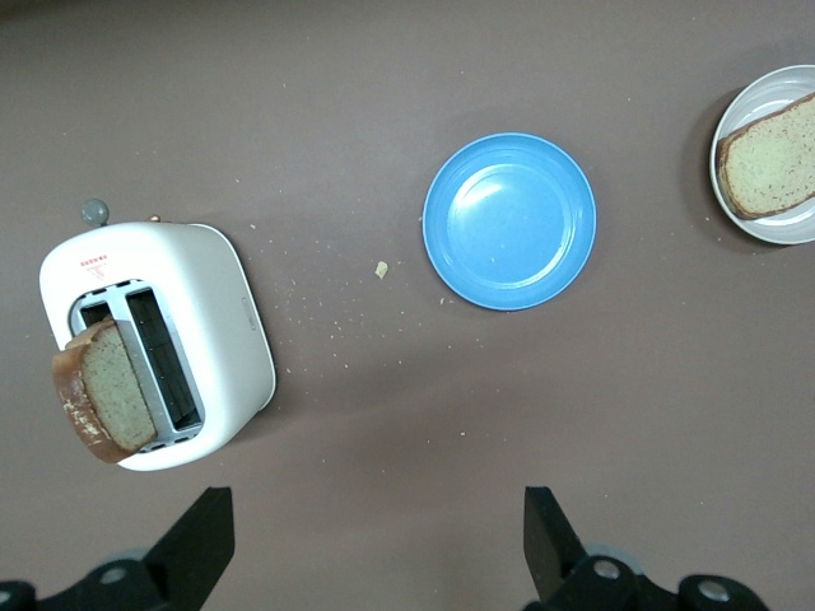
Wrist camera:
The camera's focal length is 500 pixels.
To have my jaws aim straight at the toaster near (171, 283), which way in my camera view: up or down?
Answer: up
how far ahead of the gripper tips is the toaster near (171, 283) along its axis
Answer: 26.3cm
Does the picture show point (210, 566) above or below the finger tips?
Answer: below
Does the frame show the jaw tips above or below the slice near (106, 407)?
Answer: below
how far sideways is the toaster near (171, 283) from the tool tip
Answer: left: 19.6cm
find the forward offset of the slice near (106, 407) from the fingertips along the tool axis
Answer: 21.0cm
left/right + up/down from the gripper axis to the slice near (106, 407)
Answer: left: 22.5cm, down: 3.1cm
